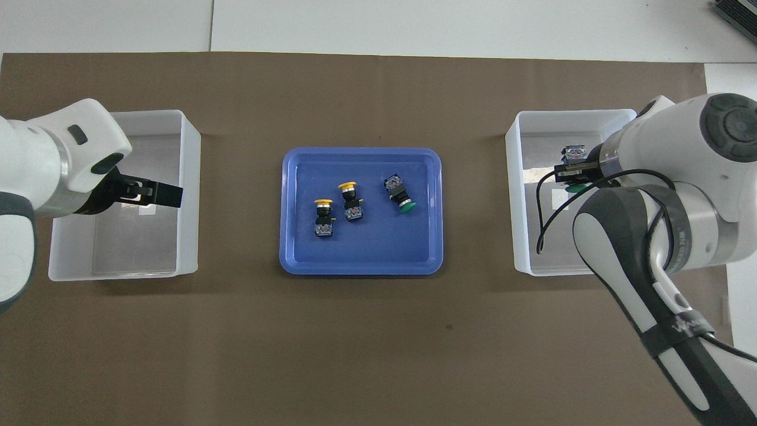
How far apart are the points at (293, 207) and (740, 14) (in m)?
1.101
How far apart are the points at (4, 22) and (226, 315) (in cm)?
85.9
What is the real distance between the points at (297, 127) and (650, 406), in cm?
94.2
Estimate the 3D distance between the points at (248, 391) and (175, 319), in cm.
21.1
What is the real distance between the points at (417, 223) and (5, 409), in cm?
90.8
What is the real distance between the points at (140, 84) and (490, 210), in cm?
84.0
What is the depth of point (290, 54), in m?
0.925
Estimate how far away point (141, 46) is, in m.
0.934
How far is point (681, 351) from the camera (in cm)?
36.5
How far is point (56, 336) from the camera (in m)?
0.828
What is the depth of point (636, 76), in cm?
93.0
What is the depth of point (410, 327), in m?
0.850
